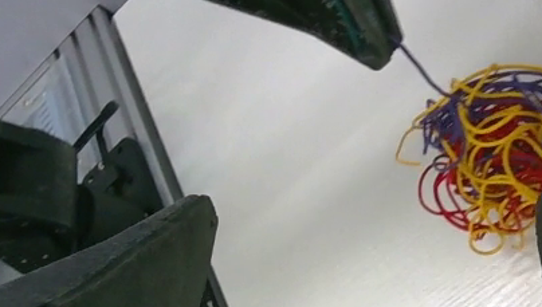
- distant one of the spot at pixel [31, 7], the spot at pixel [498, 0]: spot at pixel [31, 7]
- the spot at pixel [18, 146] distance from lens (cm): 42.0
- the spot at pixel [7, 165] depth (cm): 40.9
